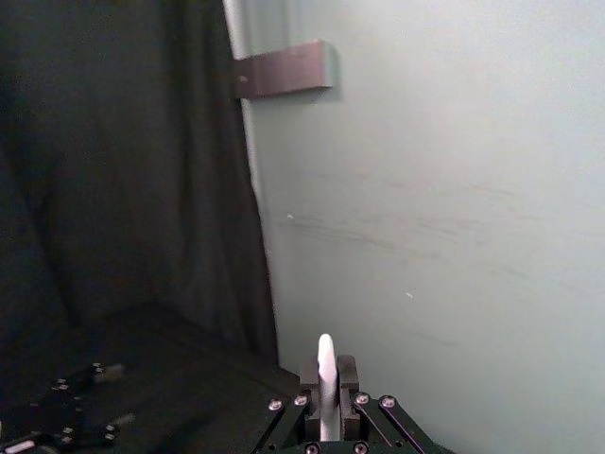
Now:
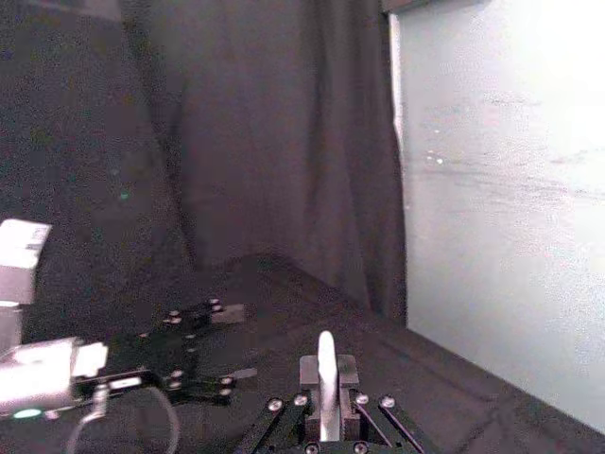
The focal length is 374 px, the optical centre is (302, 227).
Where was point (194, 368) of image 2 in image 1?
[82, 423]
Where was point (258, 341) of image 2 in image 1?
[138, 390]
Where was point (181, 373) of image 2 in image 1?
[71, 429]
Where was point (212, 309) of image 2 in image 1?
[95, 372]
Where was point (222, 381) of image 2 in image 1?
[107, 429]
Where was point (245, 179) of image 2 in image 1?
[121, 238]
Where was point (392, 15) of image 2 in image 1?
[245, 99]
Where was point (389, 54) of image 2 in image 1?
[245, 130]
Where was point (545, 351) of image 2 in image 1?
[374, 359]
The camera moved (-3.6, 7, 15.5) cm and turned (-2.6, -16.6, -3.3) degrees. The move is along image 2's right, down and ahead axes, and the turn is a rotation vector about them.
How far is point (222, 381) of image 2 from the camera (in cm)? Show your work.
Match in image 1: (107, 429)
Lens distortion: small
Without the rotation = (107, 429) rotated by (2.6, 16.6, 3.3) degrees = (223, 382)
Shift in x = 223 - 222 = 1 px, too small to triangulate
Estimated depth ~ 31.7 cm
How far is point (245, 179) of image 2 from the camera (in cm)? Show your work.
Match in image 1: (121, 238)
Lens distortion: small
Without the rotation = (121, 238) rotated by (2.6, 16.6, 3.3) degrees = (241, 214)
Shift in y = 214 - 179 = 35 px
Pixels from centre = 214 - 227 = -13 px
Depth = (focal length * move down - pixels from centre * move ahead) / shift = (374 * 7 - (-13) * 15.5) / 35 = (2618 - (-201.5)) / 35 = 2819.5 / 35 = 80.6 cm
